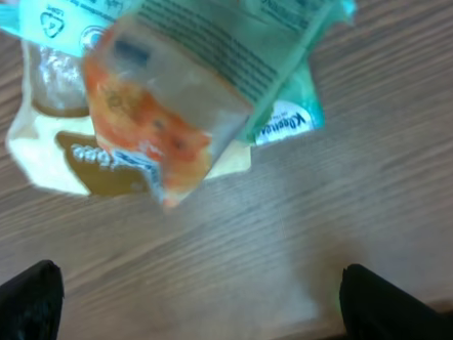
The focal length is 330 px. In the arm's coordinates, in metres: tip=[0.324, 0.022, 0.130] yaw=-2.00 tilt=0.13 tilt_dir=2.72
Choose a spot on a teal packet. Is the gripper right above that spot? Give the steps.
Teal packet: at (251, 47)
Going straight down, the gripper lands at: (210, 98)
Offset right in the picture ≈ 0.014 m
Offset up in the picture ≈ 0.051 m
Picture right, in the arm's axes = (cos(yaw), sin(yaw)) = (cos(-2.00), sin(-2.00)) = (-0.416, -0.909)
Picture up, in the arm's axes = (-sin(yaw), cos(yaw)) = (0.909, -0.416)
Move = offset right * picture right + offset up * picture up = 0.014 * (-0.416, -0.909) + 0.051 * (0.909, -0.416) = (0.041, -0.034) m
New position = tip + move = (0.324, 0.022) + (0.041, -0.034) = (0.365, -0.012) m
Length of the move = sqrt(0.041^2 + (-0.034)^2) = 0.053 m
Lined up (within 0.02 m)? 0.053 >= 0.02, so no
